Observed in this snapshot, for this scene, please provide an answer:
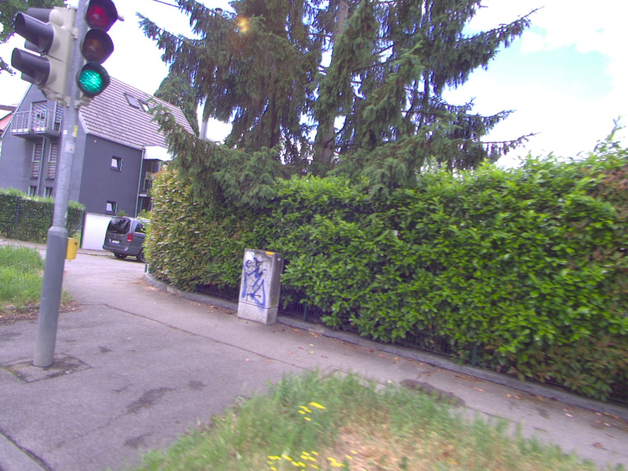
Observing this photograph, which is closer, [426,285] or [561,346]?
[561,346]

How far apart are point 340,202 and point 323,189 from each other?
41cm

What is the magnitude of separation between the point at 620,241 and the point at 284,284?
425cm

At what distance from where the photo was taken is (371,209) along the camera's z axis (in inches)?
231

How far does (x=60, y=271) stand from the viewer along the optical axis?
3433 millimetres

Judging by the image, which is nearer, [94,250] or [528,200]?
[528,200]

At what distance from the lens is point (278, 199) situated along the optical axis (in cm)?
663

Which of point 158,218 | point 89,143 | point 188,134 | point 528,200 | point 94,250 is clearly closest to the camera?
point 528,200

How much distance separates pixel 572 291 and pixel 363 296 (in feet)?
8.17

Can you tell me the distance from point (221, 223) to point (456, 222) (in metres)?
3.91

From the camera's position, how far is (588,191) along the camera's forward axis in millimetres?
4630

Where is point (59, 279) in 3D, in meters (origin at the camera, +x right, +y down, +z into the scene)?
(-2.33, 0.39, 3.41)

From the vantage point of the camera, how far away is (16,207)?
620 inches

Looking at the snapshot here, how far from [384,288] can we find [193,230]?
151 inches

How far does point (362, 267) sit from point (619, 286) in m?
2.88

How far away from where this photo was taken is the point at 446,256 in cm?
513

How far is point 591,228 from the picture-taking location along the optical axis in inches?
174

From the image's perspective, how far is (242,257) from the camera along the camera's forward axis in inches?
265

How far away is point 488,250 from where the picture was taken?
4.87 m

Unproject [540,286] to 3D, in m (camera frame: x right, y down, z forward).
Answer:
(2.58, 0.56, 4.56)

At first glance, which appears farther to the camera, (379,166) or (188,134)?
(188,134)

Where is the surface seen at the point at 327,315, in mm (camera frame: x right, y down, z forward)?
(222, 1330, 6653)

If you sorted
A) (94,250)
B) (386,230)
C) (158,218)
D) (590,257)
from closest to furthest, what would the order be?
(590,257) < (386,230) < (158,218) < (94,250)
